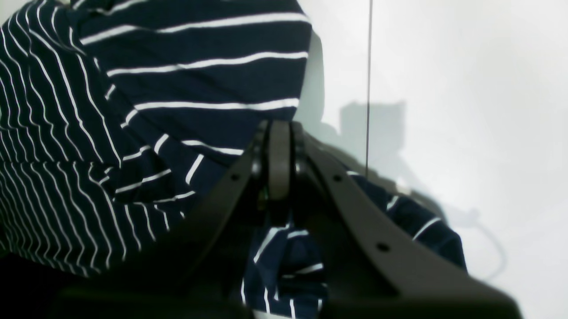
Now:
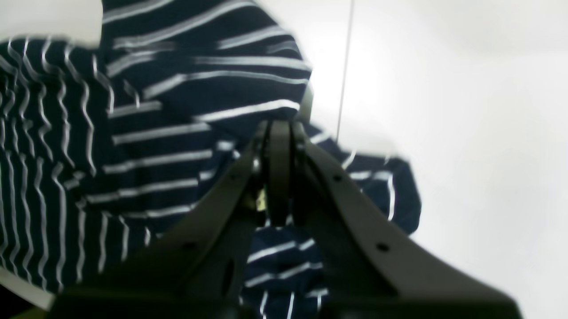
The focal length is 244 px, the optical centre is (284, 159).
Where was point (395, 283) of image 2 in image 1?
on the gripper
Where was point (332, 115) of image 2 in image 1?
[354, 36]
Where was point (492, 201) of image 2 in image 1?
out of view
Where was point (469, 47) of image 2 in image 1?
out of view
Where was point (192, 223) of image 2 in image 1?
on the gripper
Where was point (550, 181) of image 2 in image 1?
out of view
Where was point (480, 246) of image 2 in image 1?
out of view
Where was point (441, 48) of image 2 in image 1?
out of view
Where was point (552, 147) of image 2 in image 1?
out of view
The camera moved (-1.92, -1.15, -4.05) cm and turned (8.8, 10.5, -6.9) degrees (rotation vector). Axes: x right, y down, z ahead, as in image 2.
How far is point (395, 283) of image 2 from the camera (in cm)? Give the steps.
Match in image 1: it moves with the camera, so can't triangulate
Estimated depth ≈ 4.7 cm
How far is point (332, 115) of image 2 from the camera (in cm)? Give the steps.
Match in image 1: (354, 36)
Lens distortion: small
With the camera's turn undone = (354, 36) rotated by (-8.8, -10.5, 6.9) degrees = (316, 89)
Disparity in y = 89 - 115 = -26 px
Pixels from centre = 89 - 159 = -70 px
Depth = (focal length · move down - pixels from centre · move ahead) / disparity = (244 · (-1.15) - (-70) · (-4.05)) / (-26) = (-280.6 - 283.5) / (-26) = -564.1 / (-26) = 21.7 cm
